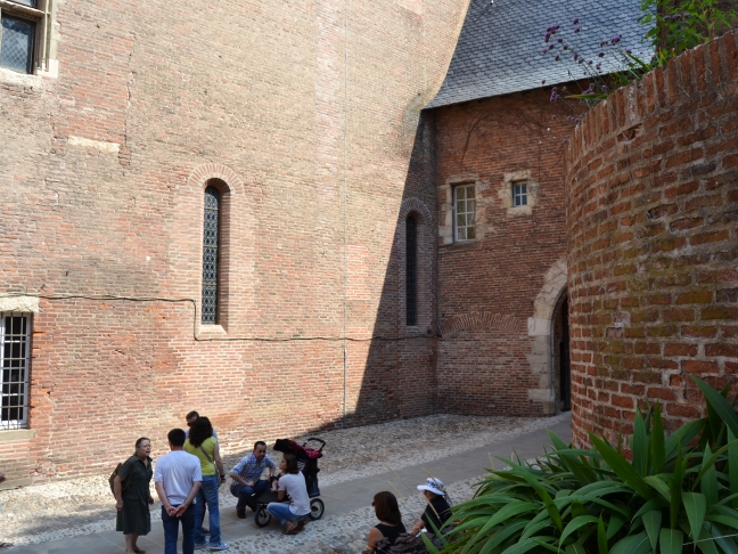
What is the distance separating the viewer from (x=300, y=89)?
14.5m

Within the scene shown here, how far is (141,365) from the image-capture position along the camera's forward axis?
11.6m

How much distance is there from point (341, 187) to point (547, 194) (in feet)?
15.4

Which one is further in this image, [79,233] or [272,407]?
[272,407]

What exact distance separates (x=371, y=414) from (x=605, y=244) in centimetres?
1241

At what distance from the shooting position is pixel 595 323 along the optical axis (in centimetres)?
381

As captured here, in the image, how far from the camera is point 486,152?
55.3 feet

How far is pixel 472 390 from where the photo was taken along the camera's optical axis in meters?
16.7

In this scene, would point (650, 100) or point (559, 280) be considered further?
point (559, 280)

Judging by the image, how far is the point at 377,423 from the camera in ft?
51.4

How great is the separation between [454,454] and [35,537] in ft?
22.3

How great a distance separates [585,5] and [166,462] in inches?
598

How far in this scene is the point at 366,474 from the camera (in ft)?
35.9

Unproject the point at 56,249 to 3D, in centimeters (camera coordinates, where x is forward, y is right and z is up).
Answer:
(1077, -472, 42)

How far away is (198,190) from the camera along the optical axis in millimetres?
12609

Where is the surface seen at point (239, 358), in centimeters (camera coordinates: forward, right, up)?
(1304, -238, -150)

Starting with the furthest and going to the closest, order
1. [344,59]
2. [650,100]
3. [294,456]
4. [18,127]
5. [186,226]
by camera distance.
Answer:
[344,59]
[186,226]
[18,127]
[294,456]
[650,100]

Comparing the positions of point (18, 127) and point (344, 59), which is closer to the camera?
point (18, 127)

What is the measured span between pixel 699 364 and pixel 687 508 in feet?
2.86

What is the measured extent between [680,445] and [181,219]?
35.6 feet

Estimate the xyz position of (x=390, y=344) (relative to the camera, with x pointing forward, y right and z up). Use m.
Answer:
(16.15, 0.48, -1.55)

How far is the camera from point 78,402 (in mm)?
10869

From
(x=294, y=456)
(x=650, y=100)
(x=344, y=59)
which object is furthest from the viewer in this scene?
(x=344, y=59)
